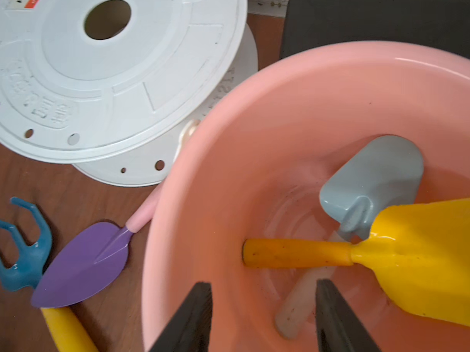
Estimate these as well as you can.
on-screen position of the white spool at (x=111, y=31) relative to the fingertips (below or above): above
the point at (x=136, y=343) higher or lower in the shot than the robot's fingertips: lower
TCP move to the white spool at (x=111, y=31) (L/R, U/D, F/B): left 17 centimetres / up 7 centimetres / forward 25 centimetres
